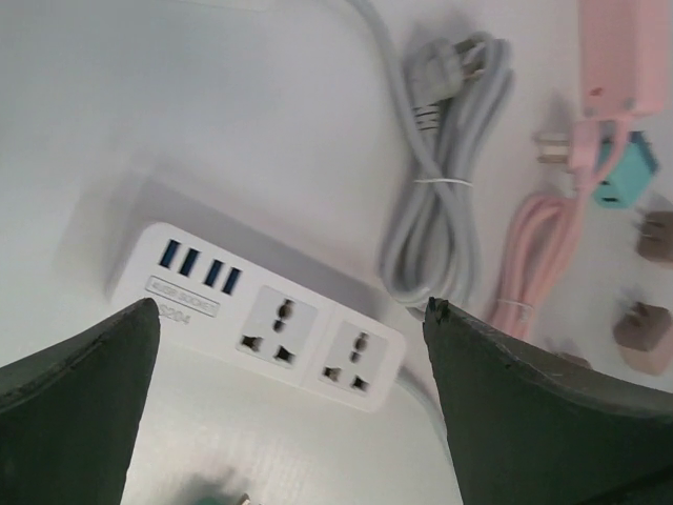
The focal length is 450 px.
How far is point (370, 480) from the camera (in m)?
0.291
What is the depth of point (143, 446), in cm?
23.0
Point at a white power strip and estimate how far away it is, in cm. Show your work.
Pixel: (239, 312)
Endpoints: (239, 366), (281, 277)
Span in the image = sqrt((281 - 239)**2 + (366 - 277)**2) = 98 px
Real span ~ 4.8 cm
Depth = focal length * real span / span in the image = 450 * 4.8 / 98 = 22.0 cm
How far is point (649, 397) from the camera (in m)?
0.071
